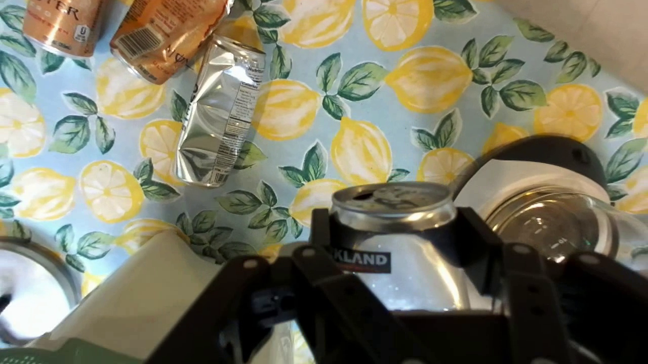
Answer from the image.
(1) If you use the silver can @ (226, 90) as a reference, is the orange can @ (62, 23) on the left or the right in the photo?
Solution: left
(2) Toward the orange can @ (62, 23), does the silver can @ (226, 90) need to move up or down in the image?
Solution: up
